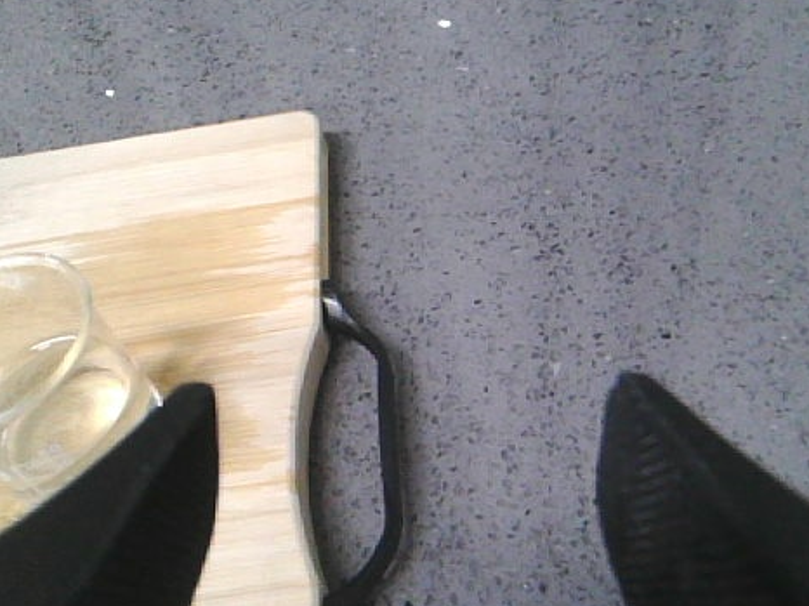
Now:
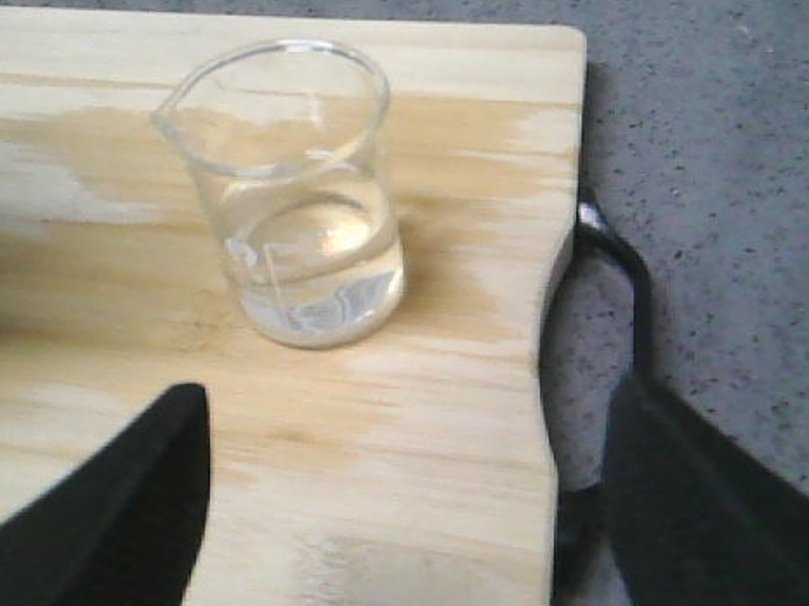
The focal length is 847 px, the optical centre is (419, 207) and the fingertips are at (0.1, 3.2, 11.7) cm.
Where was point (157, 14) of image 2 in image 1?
out of view
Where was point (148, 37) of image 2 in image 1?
out of view
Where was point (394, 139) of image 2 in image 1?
[149, 273]
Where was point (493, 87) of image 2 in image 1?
[239, 193]
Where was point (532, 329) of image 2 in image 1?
[289, 445]
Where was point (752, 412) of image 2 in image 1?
[486, 461]
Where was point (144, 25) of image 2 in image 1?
out of view
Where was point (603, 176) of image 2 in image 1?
[353, 252]
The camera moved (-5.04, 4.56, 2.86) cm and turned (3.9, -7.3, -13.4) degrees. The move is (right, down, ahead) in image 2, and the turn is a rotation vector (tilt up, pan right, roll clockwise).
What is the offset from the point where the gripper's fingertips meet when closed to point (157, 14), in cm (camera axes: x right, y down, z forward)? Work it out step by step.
Same point in image 1: out of view, so can't triangulate
Estimated depth ~ 33.4 cm
Right of the camera = (x - centre x) * depth / focal length = (157 - 419) * 33.4 / 847 = -10.3 cm
Down from the camera = (y - centre y) * depth / focal length = (14 - 207) * 33.4 / 847 = -7.6 cm
From the fingertips = (right, down, depth) - fingertips = (-10.3, -7.6, 33.4) - (0.1, 3.2, 11.7) = (-10.4, -10.8, 21.7) cm
Would closing now pinch that exact spot? no
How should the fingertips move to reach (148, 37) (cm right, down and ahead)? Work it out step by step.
Same point in image 1: out of view, so can't triangulate
Estimated depth ~ 32.2 cm
Right of the camera = (x - centre x) * depth / focal length = (148 - 419) * 32.2 / 847 = -10.3 cm
Down from the camera = (y - centre y) * depth / focal length = (37 - 207) * 32.2 / 847 = -6.5 cm
From the fingertips = (right, down, depth) - fingertips = (-10.3, -6.5, 32.2) - (0.1, 3.2, 11.7) = (-10.4, -9.7, 20.5) cm
Would closing now pinch that exact spot? no
